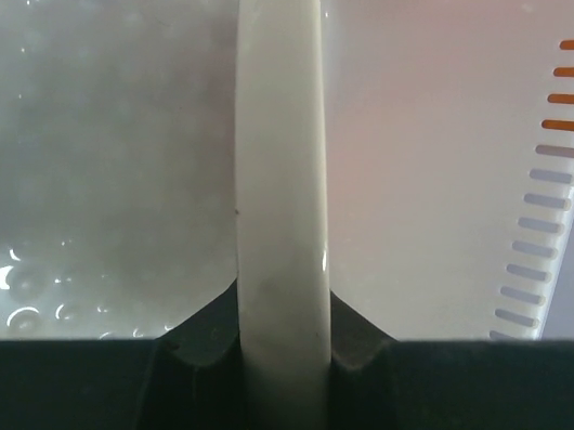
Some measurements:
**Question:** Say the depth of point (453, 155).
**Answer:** Relative to the camera, point (453, 155) sits at a depth of 8.9 in.

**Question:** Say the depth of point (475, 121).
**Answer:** Relative to the camera, point (475, 121) sits at a depth of 8.5 in.

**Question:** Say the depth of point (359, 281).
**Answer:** Relative to the camera, point (359, 281) sits at a depth of 10.1 in.

